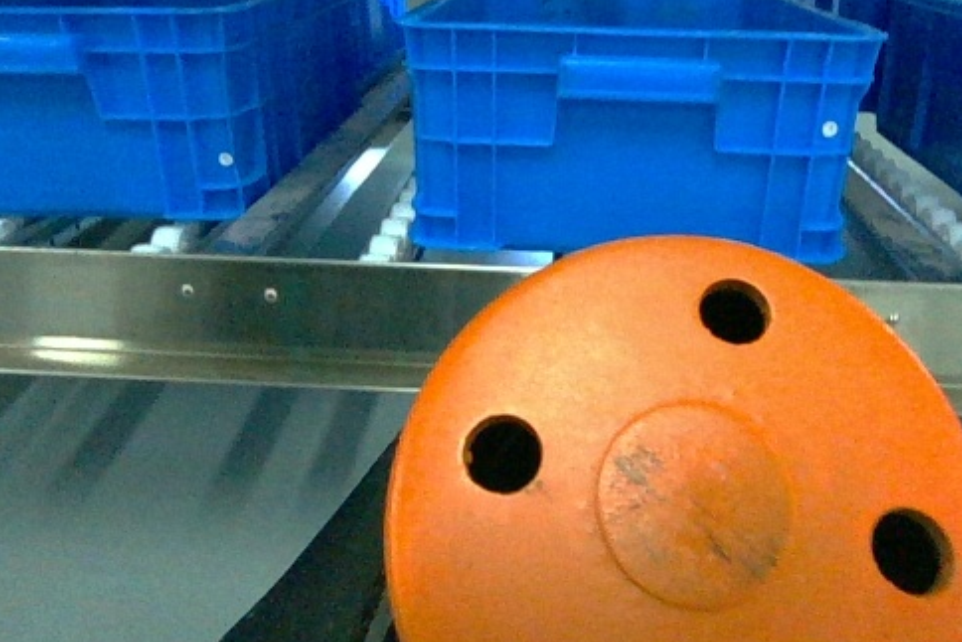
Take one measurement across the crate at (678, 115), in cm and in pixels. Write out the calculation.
Actual size ≈ 29.2 cm
Edges: (415, 106), (854, 122)
Apparent size = √((854 - 415)² + (122 - 106)²) = 439 px
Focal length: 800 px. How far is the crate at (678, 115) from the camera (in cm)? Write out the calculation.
Distance from the camera = focal length × actual size / apparent size = 800 × 29.2 / 439 = 53.2 cm
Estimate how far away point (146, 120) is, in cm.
58.5
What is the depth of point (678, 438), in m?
0.073
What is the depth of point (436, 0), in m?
0.660
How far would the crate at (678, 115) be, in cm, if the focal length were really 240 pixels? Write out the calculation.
Distance from the camera = focal length × actual size / apparent size = 240 × 29.2 / 439 = 16.0 cm
